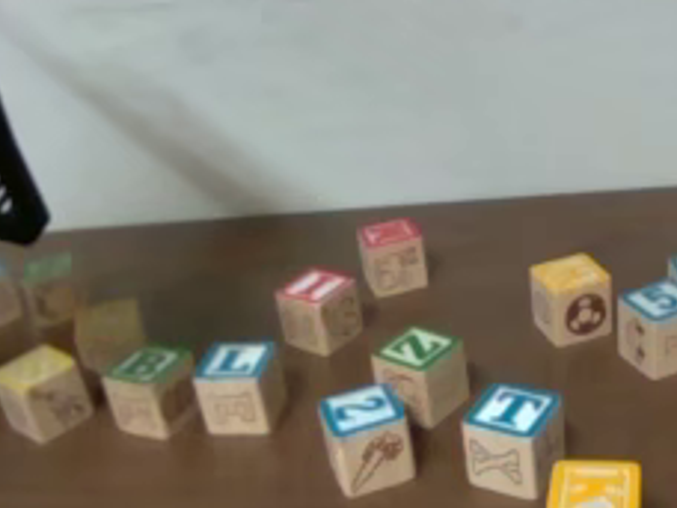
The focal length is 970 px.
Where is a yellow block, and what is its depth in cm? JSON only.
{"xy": [592, 485], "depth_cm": 32.4}
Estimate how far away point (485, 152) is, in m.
0.605
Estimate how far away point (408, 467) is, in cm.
38.4
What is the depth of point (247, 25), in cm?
57.7
